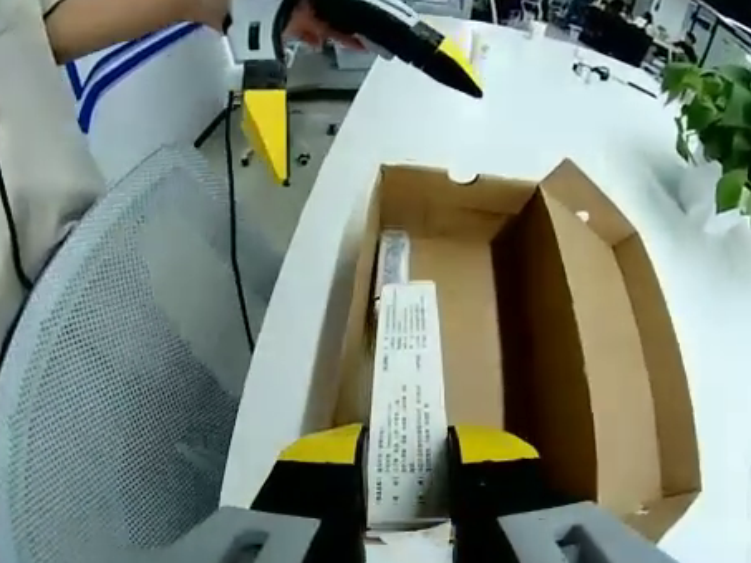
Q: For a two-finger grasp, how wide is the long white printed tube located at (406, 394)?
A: 0.027 m
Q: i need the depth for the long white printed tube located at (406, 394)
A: 0.125 m
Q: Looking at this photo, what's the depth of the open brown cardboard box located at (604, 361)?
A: 0.221 m
